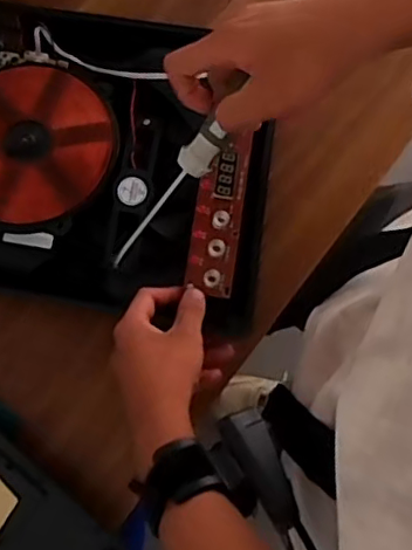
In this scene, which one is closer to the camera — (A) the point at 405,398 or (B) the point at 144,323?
(A) the point at 405,398

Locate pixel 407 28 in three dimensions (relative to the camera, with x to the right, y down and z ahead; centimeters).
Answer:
(10.6, -13.0, 34.2)

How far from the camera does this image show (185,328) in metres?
0.510

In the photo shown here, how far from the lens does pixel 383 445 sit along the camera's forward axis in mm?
321

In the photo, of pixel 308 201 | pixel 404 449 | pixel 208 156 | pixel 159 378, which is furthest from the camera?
pixel 308 201

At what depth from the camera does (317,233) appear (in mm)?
616

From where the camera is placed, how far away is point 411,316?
33.2 centimetres

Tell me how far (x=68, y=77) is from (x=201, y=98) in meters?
0.218

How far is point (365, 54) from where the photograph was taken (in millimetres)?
348

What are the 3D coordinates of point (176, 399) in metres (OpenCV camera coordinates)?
(-0.021, 0.085, 0.466)

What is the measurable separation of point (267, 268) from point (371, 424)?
0.280 metres

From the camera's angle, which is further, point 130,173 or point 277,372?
point 277,372

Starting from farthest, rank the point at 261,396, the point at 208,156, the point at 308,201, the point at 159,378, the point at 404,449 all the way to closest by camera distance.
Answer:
the point at 261,396
the point at 308,201
the point at 159,378
the point at 208,156
the point at 404,449

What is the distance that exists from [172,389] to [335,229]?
238 mm

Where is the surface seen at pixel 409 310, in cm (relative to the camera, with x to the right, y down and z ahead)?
(9.8, 1.6, 33.4)

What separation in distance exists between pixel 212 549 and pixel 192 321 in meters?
0.182

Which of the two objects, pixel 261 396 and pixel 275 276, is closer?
pixel 275 276

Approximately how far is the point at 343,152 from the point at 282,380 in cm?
70.1

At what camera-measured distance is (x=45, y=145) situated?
22.26 inches

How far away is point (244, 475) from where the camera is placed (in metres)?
0.433

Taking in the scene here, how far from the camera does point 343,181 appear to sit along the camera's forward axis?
62.9cm

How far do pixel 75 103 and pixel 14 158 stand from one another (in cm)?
7.5

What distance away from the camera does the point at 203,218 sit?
1.840 feet
